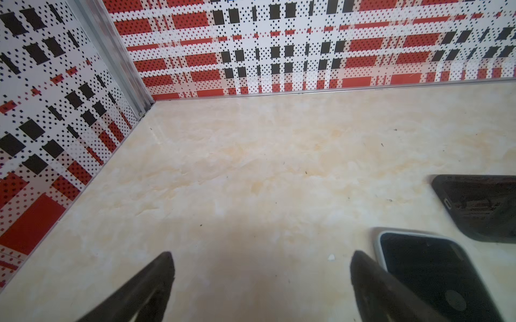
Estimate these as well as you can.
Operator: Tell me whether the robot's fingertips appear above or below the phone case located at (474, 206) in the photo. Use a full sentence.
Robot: The robot's fingertips appear below the phone case located at (474, 206) in the photo.
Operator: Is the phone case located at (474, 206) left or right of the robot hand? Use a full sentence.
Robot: Compared with the jaws, the phone case located at (474, 206) is off to the right.
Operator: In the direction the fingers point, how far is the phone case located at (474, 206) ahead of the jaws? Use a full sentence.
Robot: The forward distance from the fingertips along the gripper's axis to the phone case located at (474, 206) is 8.5 centimeters.
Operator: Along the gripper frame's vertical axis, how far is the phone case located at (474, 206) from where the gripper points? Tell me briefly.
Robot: The gripper should go 3.9 centimeters down.
